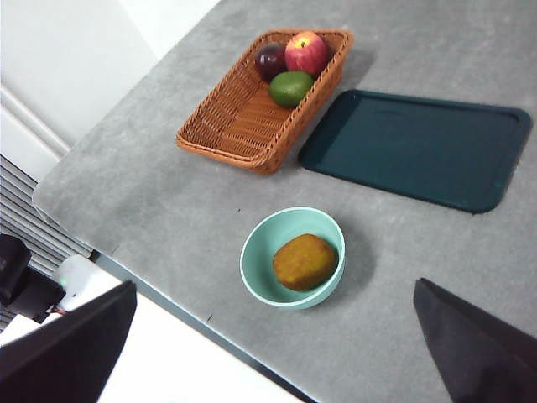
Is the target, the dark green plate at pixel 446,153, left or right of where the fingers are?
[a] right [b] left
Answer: [a] right
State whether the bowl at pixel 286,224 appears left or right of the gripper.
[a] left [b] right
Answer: [b] right
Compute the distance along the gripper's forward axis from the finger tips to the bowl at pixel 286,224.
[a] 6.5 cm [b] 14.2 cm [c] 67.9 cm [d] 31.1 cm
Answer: [d] 31.1 cm
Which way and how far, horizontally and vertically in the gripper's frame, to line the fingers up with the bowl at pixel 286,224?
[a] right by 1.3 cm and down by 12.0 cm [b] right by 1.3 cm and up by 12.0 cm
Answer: [a] right by 1.3 cm and down by 12.0 cm
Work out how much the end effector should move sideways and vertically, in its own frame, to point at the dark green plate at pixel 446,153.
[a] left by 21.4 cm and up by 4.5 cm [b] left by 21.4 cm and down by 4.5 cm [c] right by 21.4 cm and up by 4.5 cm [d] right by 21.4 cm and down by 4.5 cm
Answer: [d] right by 21.4 cm and down by 4.5 cm
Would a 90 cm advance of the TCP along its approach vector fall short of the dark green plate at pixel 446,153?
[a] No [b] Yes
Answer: [a] No
